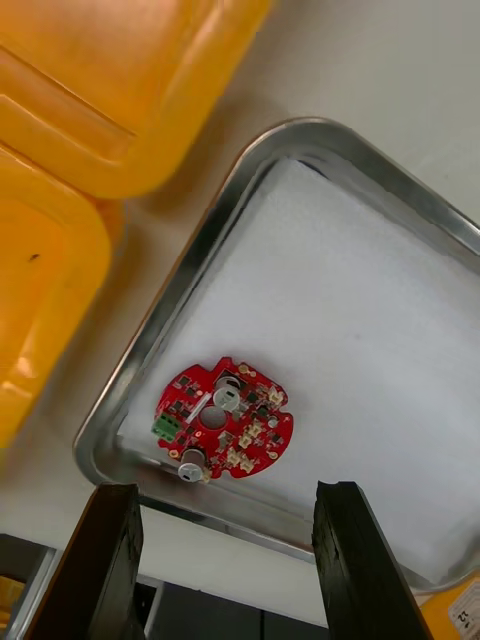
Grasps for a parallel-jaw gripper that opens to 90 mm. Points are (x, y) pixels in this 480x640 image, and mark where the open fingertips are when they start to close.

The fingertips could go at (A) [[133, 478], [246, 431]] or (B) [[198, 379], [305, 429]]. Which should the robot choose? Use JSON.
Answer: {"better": "B", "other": "finger_hits_object"}

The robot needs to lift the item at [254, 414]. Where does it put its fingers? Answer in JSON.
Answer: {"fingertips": [[211, 370], [283, 456]]}

